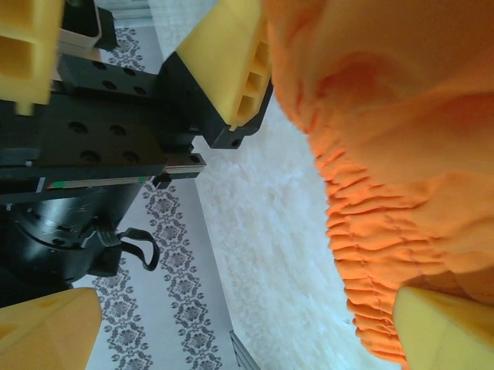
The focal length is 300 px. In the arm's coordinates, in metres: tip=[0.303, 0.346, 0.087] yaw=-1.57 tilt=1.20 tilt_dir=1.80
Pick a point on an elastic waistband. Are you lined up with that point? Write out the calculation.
Elastic waistband: at (370, 231)
Spot straight below the gripper: (354, 263)
Gap right in the picture: about 0.000 m
Gap up in the picture: about 0.015 m
Picture right, in the arm's axes = (cos(yaw), sin(yaw)) = (cos(-1.57), sin(-1.57)) = (0.001, -1.000)
Picture up, in the arm's axes = (-sin(yaw), cos(yaw)) = (1.000, 0.001)
Move = gap right * picture right + gap up * picture up = 0.000 * (0.001, -1.000) + 0.015 * (1.000, 0.001) = (0.015, 0.000) m
Goal = tip + move = (0.303, 0.346) + (0.015, 0.000) = (0.318, 0.346) m
Distance to move = sqrt(0.015^2 + 0.000^2) = 0.015 m
Lined up (within 0.02 m)? 0.015 < 0.02, so yes
